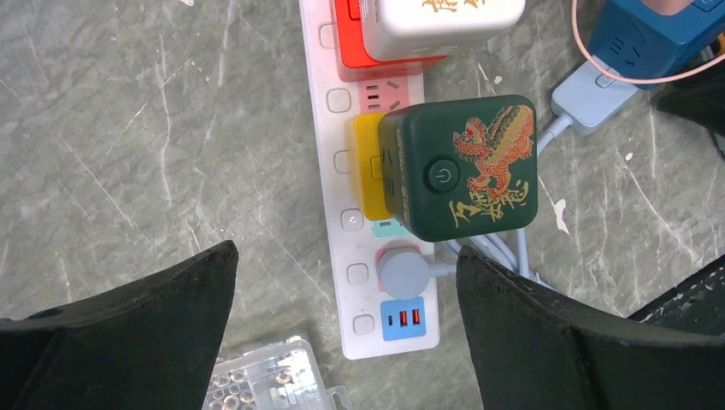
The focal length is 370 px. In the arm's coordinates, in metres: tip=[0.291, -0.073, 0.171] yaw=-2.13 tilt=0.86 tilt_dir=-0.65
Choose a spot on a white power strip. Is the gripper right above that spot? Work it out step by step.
White power strip: pixel (356, 248)
Where the gripper would land: (336, 225)
Error right in the picture ≈ 0.014 m
Error up in the picture ≈ -0.016 m
Picture right, in the arm's axes = (cos(yaw), sin(yaw)) = (cos(-2.13), sin(-2.13)) = (-0.531, -0.848)
Picture up, in the arm's axes = (-sin(yaw), cos(yaw)) = (0.848, -0.531)
Move = error right · picture right + error up · picture up = 0.014 · (-0.531, -0.848) + (-0.016) · (0.848, -0.531) = (-0.021, -0.003) m
New position = tip + move = (0.291, -0.073) + (-0.021, -0.003) = (0.270, -0.076) m
Length of the move = √((-0.021)² + (-0.003)²) = 0.021 m
Lined up (within 0.02 m)? 0.021 ≥ 0.02, so no
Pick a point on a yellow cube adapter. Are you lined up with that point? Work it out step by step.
Yellow cube adapter: pixel (361, 127)
Where the gripper would land: (336, 225)
Error right in the picture ≈ 0.010 m
Error up in the picture ≈ 0.059 m
Picture right, in the arm's axes = (cos(yaw), sin(yaw)) = (cos(-2.13), sin(-2.13)) = (-0.531, -0.848)
Picture up, in the arm's axes = (-sin(yaw), cos(yaw)) = (0.848, -0.531)
Move = error right · picture right + error up · picture up = 0.010 · (-0.531, -0.848) + 0.059 · (0.848, -0.531) = (0.045, -0.040) m
New position = tip + move = (0.291, -0.073) + (0.045, -0.040) = (0.336, -0.113) m
Length of the move = √(0.045² + (-0.040)²) = 0.060 m
Lined up (within 0.02 m)? 0.060 ≥ 0.02, so no
